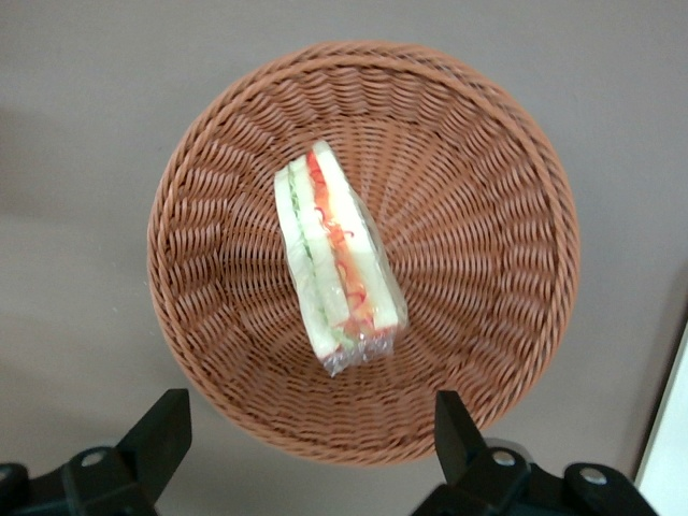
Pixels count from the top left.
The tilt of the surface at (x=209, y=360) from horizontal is 60°.
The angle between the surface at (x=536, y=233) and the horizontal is 64°.
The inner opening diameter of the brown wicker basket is 10.7 inches.
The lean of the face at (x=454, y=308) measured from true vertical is 87°.
